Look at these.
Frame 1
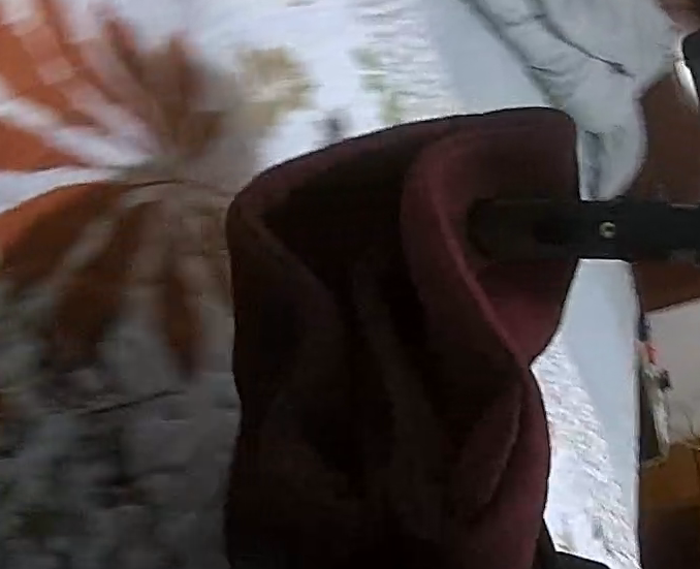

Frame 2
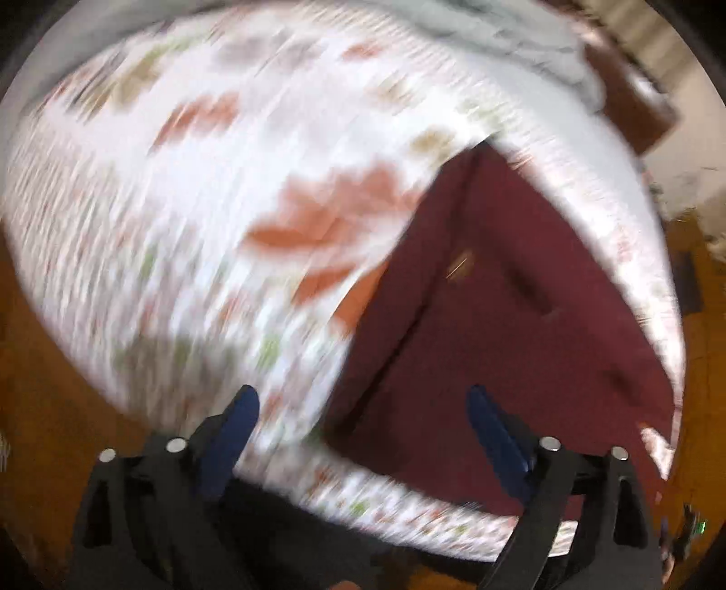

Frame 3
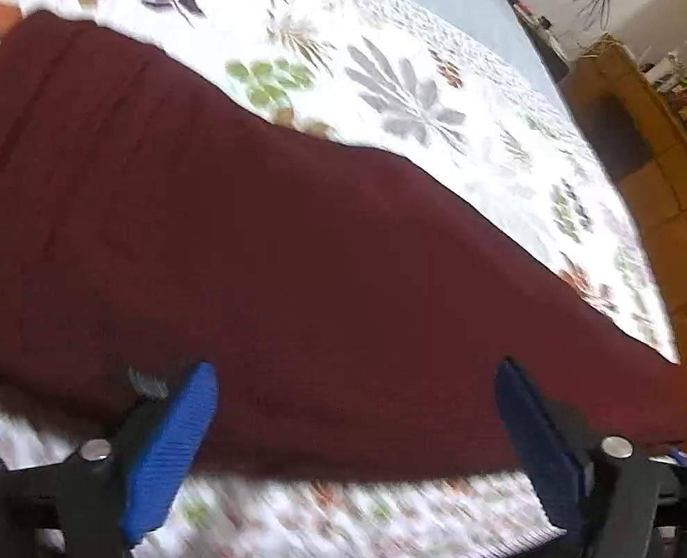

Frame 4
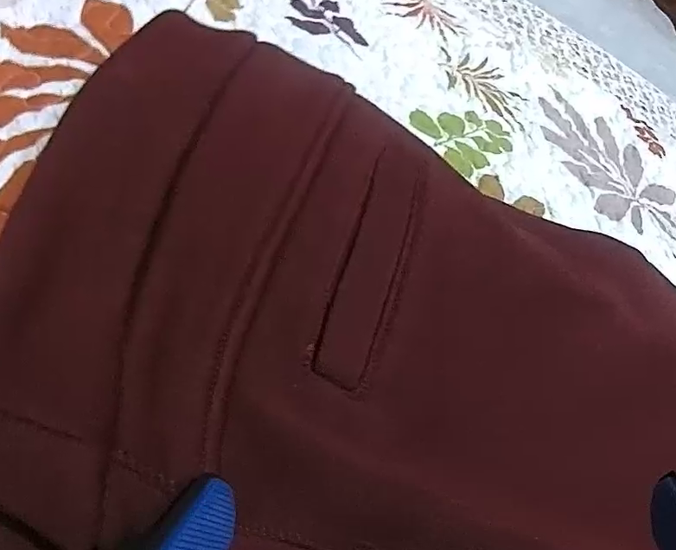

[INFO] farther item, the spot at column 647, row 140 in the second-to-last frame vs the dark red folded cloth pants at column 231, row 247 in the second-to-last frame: the spot at column 647, row 140 in the second-to-last frame
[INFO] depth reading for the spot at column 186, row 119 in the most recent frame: 156 mm
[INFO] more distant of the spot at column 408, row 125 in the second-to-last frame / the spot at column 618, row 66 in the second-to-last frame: the spot at column 618, row 66 in the second-to-last frame
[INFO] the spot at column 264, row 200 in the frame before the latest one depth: 222 mm
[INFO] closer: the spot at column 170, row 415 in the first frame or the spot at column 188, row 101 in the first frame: the spot at column 170, row 415 in the first frame
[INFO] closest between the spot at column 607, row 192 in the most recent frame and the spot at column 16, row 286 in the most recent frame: the spot at column 16, row 286 in the most recent frame
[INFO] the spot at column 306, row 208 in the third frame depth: 238 mm
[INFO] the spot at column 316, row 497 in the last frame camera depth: 129 mm
